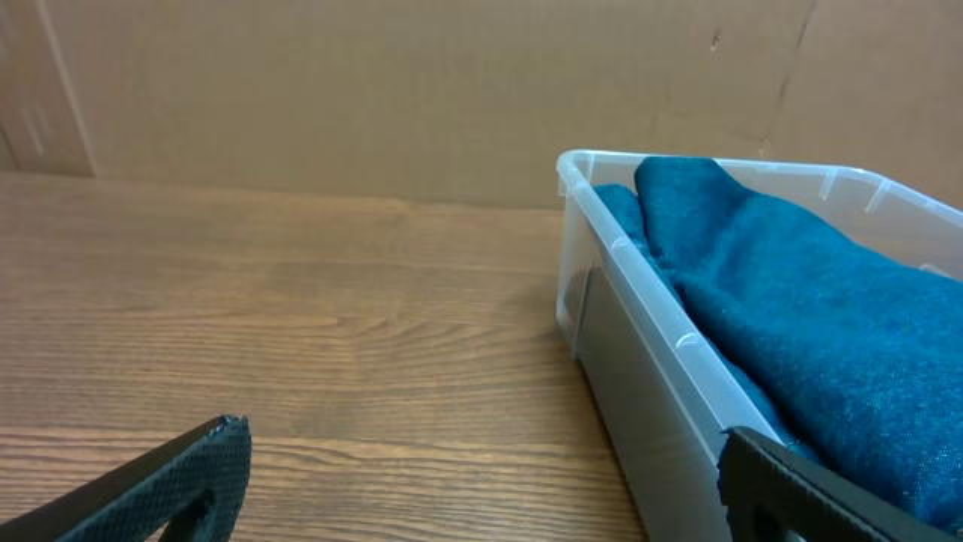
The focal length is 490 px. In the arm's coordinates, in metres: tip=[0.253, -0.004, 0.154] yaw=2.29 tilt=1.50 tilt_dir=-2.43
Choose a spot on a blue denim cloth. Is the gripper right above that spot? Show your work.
Blue denim cloth: pixel (831, 321)
Going straight down, the gripper lands: below the picture
Offset right in the picture ≈ 0.165 m
Offset up in the picture ≈ 0.116 m
Picture right, in the arm's axes = (cos(yaw), sin(yaw)) = (cos(2.29), sin(2.29)) = (-0.659, 0.752)
Picture up, in the arm's axes = (-sin(yaw), cos(yaw)) = (-0.752, -0.659)
Move = offset right × picture right + offset up × picture up = 0.165 × (-0.659, 0.752) + 0.116 × (-0.752, -0.659) = (-0.196, 0.048) m
New position = tip + move = (0.253, -0.004) + (-0.196, 0.048) = (0.057, 0.044) m
Distance to move = √((-0.196)² + 0.048²) = 0.202 m
Lined up (within 0.02 m)? 0.202 ≥ 0.02, so no
